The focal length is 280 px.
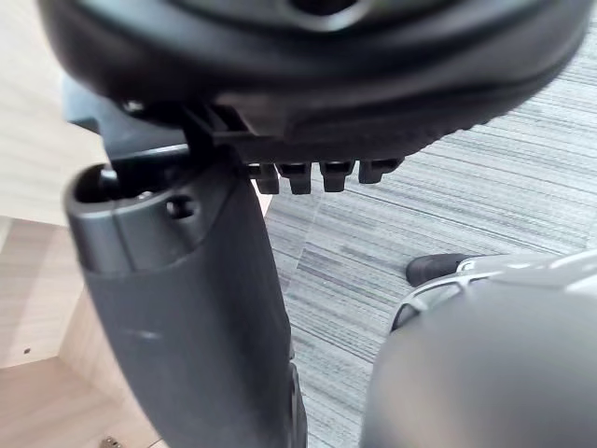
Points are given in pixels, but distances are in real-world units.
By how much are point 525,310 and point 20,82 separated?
1.139 ft

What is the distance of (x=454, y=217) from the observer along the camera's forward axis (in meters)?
0.536

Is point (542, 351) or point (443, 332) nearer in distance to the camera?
point (542, 351)

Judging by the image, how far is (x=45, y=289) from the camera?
1.863ft

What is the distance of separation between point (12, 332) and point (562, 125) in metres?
1.103

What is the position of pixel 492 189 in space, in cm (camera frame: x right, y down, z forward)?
(35.1, -7.1, 52.3)

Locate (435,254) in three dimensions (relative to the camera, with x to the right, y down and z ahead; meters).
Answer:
(0.250, 0.052, 0.537)

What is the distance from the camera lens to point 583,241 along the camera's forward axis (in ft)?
1.567

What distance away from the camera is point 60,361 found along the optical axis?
1.981 ft

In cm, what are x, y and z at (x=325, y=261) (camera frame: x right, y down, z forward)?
(4.4, 7.3, 59.2)

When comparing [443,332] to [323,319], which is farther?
[323,319]

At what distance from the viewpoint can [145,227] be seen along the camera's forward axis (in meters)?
0.047

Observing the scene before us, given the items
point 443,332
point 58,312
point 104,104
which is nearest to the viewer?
point 104,104

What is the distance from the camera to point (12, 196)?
20.1cm

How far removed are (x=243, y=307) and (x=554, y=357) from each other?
14.1 cm

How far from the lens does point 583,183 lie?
1.596ft

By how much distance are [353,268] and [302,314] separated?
0.471ft

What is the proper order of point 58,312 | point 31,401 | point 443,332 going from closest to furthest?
1. point 443,332
2. point 31,401
3. point 58,312

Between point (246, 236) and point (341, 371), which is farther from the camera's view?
point (341, 371)

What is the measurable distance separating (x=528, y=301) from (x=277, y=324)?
15.6 cm

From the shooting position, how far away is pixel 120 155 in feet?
0.164

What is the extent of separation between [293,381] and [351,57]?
8.6 centimetres

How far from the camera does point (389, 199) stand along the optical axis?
0.571m
